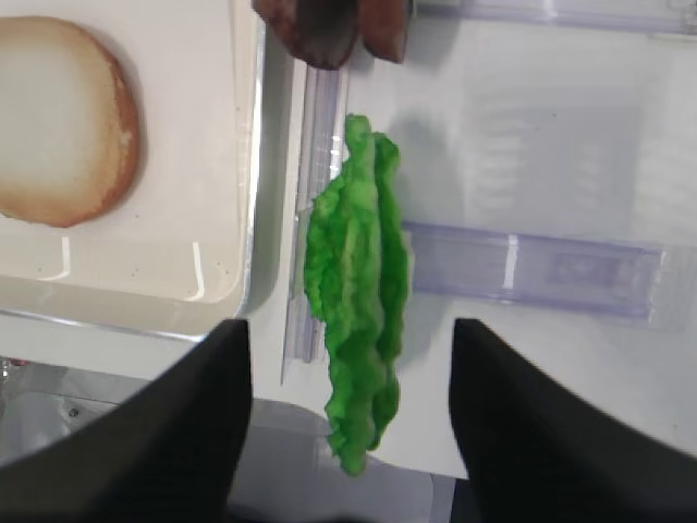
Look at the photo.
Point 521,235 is 0.0 cm above the tabletop.
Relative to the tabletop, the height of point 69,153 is 1.6 cm.
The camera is 25.2 cm above the tabletop.
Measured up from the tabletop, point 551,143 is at 0.0 cm.
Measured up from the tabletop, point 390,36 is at 7.3 cm.
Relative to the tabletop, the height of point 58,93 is 1.5 cm.
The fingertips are 13.8 cm off the tabletop.
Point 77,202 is 1.6 cm above the tabletop.
